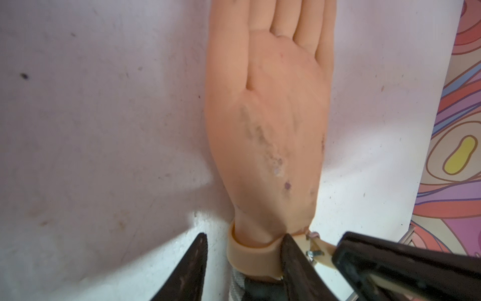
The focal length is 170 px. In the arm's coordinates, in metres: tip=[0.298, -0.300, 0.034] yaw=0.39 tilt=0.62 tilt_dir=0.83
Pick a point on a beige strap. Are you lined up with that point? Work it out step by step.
Beige strap: pixel (252, 257)
Going straight down, the gripper lands at: (240, 243)
Offset right in the picture ≈ 0.004 m
Offset up in the picture ≈ -0.006 m
Picture right, in the arm's axes = (cos(yaw), sin(yaw)) = (cos(0.39), sin(0.39)) = (0.925, 0.380)
Picture up, in the arm's axes = (-sin(yaw), cos(yaw)) = (-0.380, 0.925)
Move = offset right × picture right + offset up × picture up = 0.004 × (0.925, 0.380) + (-0.006) × (-0.380, 0.925) = (0.006, -0.004) m
New position = tip + move = (0.298, -0.300) + (0.006, -0.004) = (0.304, -0.304) m
Distance to move = √(0.006² + (-0.004)²) = 0.007 m
Lined up (within 0.02 m)? 0.007 < 0.02, so yes
